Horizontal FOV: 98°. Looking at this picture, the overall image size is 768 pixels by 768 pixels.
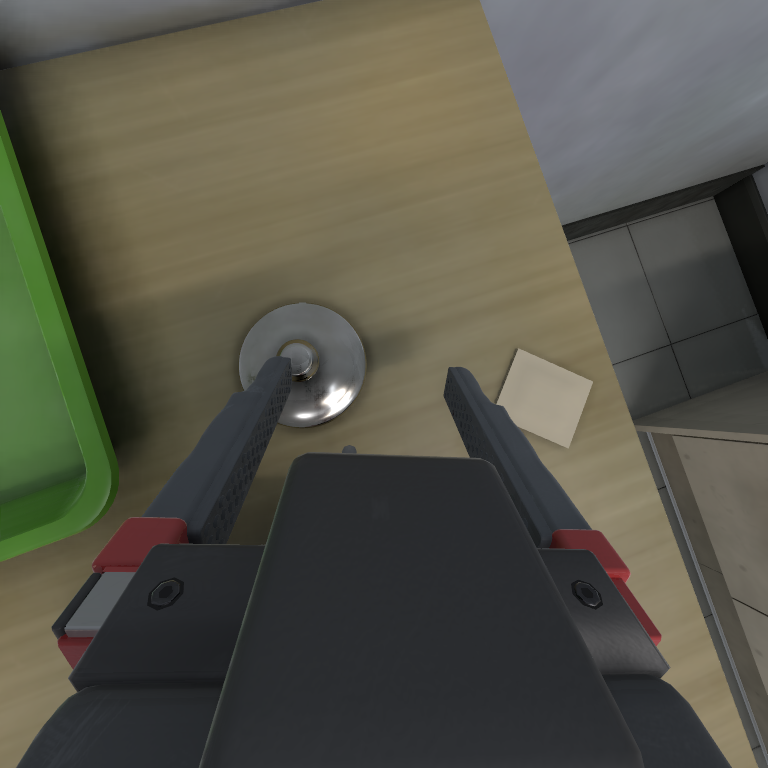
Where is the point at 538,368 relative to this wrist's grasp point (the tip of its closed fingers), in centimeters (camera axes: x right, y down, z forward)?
(11.3, -0.7, 6.2)

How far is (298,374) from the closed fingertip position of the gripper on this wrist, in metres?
0.05

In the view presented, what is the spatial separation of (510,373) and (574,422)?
0.183 ft

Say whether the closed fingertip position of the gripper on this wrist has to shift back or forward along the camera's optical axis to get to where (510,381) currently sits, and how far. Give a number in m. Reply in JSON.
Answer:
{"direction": "forward", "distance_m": 0.061}

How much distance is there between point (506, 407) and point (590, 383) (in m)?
0.06

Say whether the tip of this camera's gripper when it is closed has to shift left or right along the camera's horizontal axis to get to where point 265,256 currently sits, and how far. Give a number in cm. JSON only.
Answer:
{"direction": "left", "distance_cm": 7.2}

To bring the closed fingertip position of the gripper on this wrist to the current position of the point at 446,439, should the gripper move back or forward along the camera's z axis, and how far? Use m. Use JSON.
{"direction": "forward", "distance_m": 0.058}

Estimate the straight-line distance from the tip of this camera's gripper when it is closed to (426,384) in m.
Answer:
0.07

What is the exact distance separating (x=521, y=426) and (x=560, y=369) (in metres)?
0.05

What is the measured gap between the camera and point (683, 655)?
229mm

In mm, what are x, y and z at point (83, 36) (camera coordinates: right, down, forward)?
(-197, -227, 219)

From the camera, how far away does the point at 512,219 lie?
0.24 m

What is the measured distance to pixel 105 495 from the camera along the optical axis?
164mm

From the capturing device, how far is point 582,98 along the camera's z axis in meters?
0.44

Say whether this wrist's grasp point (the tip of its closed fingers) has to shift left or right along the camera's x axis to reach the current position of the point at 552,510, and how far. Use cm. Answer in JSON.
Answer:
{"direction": "right", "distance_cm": 5.0}

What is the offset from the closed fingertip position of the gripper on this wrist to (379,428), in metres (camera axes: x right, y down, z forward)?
(0.004, 0.033, 0.055)

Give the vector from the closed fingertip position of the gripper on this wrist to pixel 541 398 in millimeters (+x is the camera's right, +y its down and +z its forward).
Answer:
(114, 13, 59)

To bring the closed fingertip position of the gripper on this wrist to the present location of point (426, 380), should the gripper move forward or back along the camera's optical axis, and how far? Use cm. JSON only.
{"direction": "forward", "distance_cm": 5.9}

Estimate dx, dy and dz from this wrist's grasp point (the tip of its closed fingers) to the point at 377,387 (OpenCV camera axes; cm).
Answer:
(0.3, 0.6, 5.6)

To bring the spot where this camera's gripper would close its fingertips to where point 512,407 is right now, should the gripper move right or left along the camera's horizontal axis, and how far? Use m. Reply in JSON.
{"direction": "right", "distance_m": 0.094}
